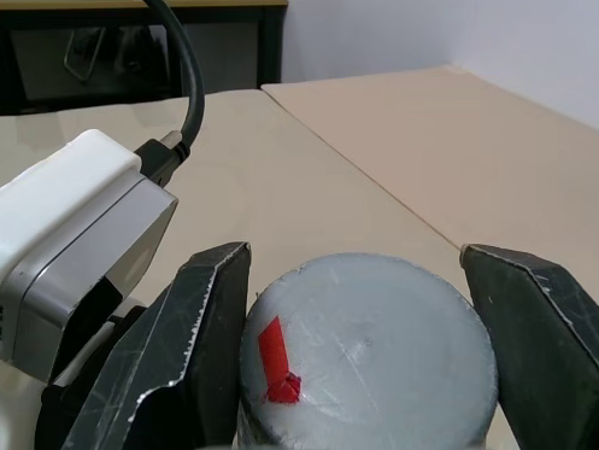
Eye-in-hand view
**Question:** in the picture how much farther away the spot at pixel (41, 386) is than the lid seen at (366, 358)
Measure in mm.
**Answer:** approx. 50 millimetres

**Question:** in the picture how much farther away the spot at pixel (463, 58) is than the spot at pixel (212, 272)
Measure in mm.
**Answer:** approx. 744 millimetres

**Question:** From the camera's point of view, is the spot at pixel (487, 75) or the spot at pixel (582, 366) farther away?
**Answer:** the spot at pixel (487, 75)

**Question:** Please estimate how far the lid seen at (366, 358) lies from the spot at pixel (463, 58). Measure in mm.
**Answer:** approx. 860 millimetres

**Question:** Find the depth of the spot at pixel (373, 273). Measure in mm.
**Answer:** approx. 91 millimetres

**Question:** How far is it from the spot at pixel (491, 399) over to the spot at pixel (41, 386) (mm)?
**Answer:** approx. 113 millimetres

